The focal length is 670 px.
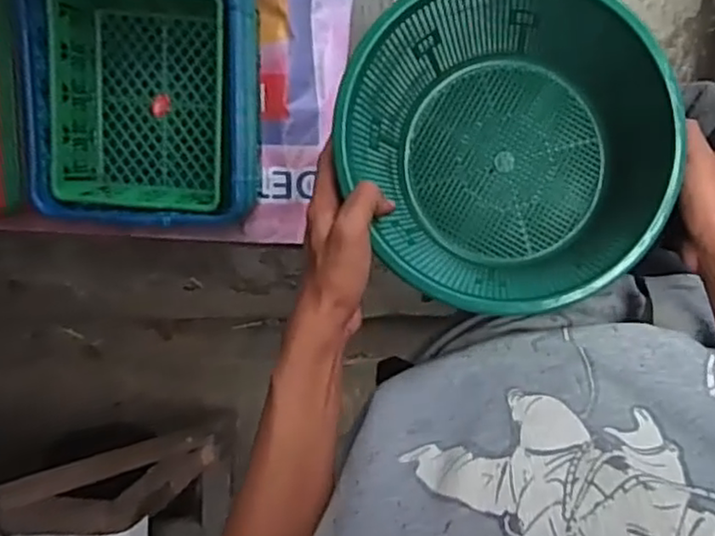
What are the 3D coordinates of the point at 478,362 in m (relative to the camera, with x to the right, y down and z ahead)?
(0.095, 0.072, 0.505)

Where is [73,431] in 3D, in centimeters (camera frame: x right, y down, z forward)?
(-57.7, 35.1, 159.8)

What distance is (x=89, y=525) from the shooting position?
1168 millimetres

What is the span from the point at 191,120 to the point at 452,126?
19.64 inches

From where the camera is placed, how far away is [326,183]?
0.536 meters

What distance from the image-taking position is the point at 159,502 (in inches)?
50.64

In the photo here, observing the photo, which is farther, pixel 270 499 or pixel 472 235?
pixel 472 235

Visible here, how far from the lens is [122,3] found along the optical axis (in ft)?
3.270

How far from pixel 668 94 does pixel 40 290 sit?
1450mm

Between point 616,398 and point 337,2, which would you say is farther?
point 337,2

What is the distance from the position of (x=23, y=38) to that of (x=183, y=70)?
17.9 centimetres

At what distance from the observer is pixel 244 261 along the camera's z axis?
1.509m

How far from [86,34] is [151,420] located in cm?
88.1

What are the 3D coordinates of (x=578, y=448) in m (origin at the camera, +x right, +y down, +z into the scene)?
(0.133, 0.109, 0.382)

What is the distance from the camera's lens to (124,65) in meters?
1.012

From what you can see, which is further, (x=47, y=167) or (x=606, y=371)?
(x=47, y=167)

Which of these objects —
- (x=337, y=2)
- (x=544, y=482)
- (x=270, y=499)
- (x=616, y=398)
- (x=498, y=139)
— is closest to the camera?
(x=544, y=482)

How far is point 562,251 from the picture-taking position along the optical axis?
583 millimetres

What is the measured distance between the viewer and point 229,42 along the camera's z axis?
35.06 inches

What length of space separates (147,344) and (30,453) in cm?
31.7

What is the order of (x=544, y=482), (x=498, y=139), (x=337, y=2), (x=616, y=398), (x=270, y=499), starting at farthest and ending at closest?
(x=337, y=2) > (x=498, y=139) > (x=270, y=499) > (x=616, y=398) > (x=544, y=482)

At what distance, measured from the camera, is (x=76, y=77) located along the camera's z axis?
3.250 ft

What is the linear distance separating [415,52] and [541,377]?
11.28 inches
